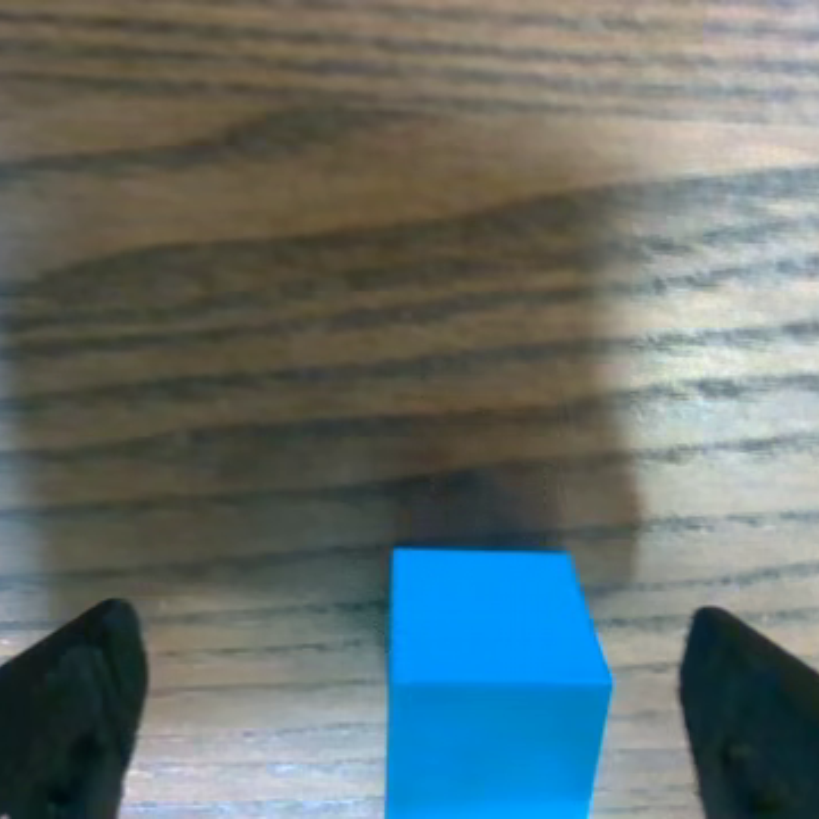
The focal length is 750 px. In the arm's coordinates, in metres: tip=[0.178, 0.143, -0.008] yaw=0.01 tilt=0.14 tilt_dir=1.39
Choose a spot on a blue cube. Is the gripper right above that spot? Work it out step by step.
Blue cube: at (497, 679)
Where the gripper would land: (410, 646)
Gap right in the picture ≈ 0.009 m
Gap up in the picture ≈ 0.006 m (measured in the arm's xy plane; from this camera angle, the point appears below the landing spot)
Picture right, in the arm's axes = (cos(yaw), sin(yaw)) = (cos(0.01), sin(0.01)) = (1.000, 0.010)
Picture up, in the arm's axes = (-sin(yaw), cos(yaw)) = (-0.010, 1.000)
Move = gap right × picture right + gap up × picture up = 0.009 × (1.000, 0.010) + 0.006 × (-0.010, 1.000) = (0.009, 0.006) m
Target = tip + move = (0.178, 0.143) + (0.009, 0.006) = (0.187, 0.149) m
Distance to move = √(0.009² + 0.006²) = 0.011 m
Lined up (within 0.02 m)? 0.011 < 0.02, so yes
